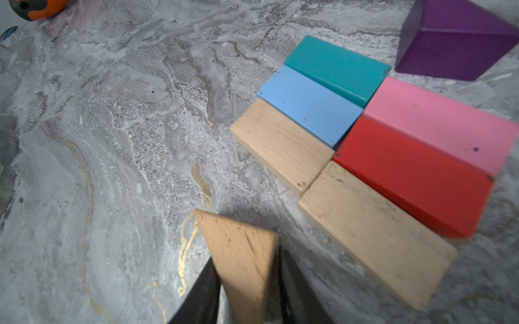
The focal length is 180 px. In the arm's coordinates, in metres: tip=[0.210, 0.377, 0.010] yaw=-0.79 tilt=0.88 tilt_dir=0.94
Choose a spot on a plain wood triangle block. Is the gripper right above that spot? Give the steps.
Plain wood triangle block: pixel (397, 247)
Where the gripper would land: (252, 261)
Gap right in the image ≈ 0.064 m
Gap up in the image ≈ 0.007 m
Image right, in the arm's axes = (cos(yaw), sin(yaw)) = (cos(-0.79), sin(-0.79)) = (0.704, -0.710)
Image up, in the arm's axes = (-sin(yaw), cos(yaw)) = (0.710, 0.704)
Move = gap right × image right + gap up × image up = 0.064 × (0.704, -0.710) + 0.007 × (0.710, 0.704) = (0.050, -0.041) m
Goal = tip + move = (0.210, 0.377) + (0.050, -0.041) = (0.260, 0.336) m
Length of the move = √(0.050² + (-0.041)²) = 0.065 m
Lined up (within 0.02 m)? 0.065 ≥ 0.02, so no
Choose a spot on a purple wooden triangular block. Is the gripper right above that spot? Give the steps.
Purple wooden triangular block: pixel (456, 38)
Where the gripper would land: (252, 261)
Gap right in the image ≈ 0.114 m
Gap up in the image ≈ 0.104 m
Image right, in the arm's axes = (cos(yaw), sin(yaw)) = (cos(-0.79), sin(-0.79)) = (0.704, -0.710)
Image up, in the arm's axes = (-sin(yaw), cos(yaw)) = (0.710, 0.704)
Move = gap right × image right + gap up × image up = 0.114 × (0.704, -0.710) + 0.104 × (0.710, 0.704) = (0.154, -0.008) m
Goal = tip + move = (0.210, 0.377) + (0.154, -0.008) = (0.364, 0.369) m
Length of the move = √(0.154² + (-0.008)²) = 0.154 m
Lined up (within 0.02 m)? 0.154 ≥ 0.02, so no
